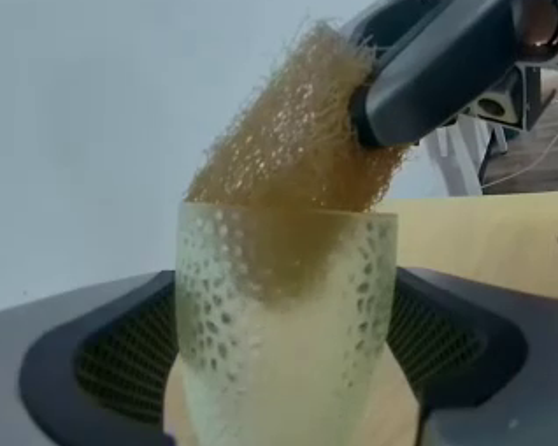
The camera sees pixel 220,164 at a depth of 0.081m.
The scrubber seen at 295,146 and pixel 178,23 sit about 0.612m from each other.
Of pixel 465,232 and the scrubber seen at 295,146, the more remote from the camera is pixel 465,232.
